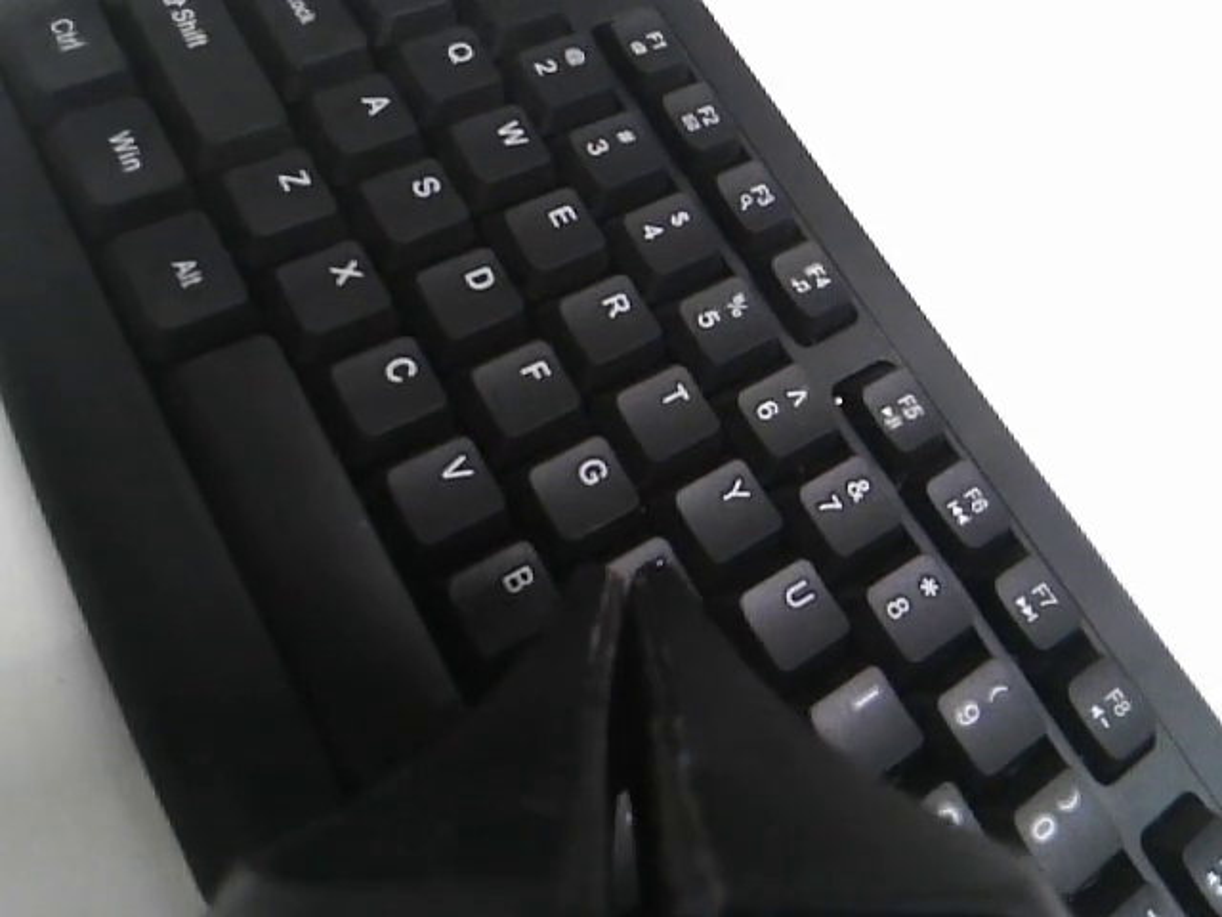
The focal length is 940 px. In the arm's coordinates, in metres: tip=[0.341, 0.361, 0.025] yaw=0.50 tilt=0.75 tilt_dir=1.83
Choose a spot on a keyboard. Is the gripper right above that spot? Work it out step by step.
Keyboard: at (413, 310)
Going straight down, the gripper lands at: (590, 694)
Offset right in the picture ~ -0.031 m
Offset up in the picture ~ 0.059 m
Picture right, in the arm's axes = (cos(yaw), sin(yaw)) = (cos(0.50), sin(0.50)) = (0.878, 0.479)
Picture up, in the arm's axes = (-sin(yaw), cos(yaw)) = (-0.479, 0.878)
Move = offset right * picture right + offset up * picture up = -0.031 * (0.878, 0.479) + 0.059 * (-0.479, 0.878) = (-0.055, 0.037) m
Goal = tip + move = (0.341, 0.361) + (-0.055, 0.037) = (0.286, 0.398) m
Length of the move = sqrt((-0.055)**2 + 0.037**2) = 0.066 m
Lined up (within 0.02 m)? 0.066 >= 0.02, so no
